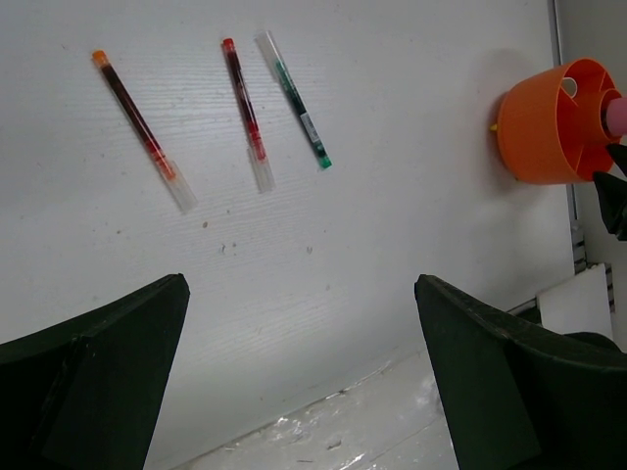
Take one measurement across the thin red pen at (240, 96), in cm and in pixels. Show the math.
Real size ~ 14.1 cm
Edges: (224, 40), (268, 190)
Size in the image = sqrt((268 - 224)**2 + (190 - 40)**2) = 156 px
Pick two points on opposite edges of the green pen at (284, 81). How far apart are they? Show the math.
Real size ~ 14.2 cm
Edges: (261, 33), (325, 168)
Size in the image = sqrt((325 - 261)**2 + (168 - 33)**2) = 149 px
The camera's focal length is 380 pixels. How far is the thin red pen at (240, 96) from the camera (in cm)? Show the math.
Depth = focal length * real size / size in the image = 380 * 14.1 / 156 = 34.3 cm
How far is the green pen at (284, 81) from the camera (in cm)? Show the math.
Depth = focal length * real size / size in the image = 380 * 14.2 / 149 = 36.2 cm
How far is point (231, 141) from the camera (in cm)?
35.4
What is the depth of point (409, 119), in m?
0.45
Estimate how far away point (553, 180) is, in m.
0.49
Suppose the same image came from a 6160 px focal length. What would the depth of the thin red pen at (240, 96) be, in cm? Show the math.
Depth = focal length * real size / size in the image = 6160 * 14.1 / 156 = 556.8 cm
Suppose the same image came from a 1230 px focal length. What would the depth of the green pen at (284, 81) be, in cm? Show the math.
Depth = focal length * real size / size in the image = 1230 * 14.2 / 149 = 117.2 cm
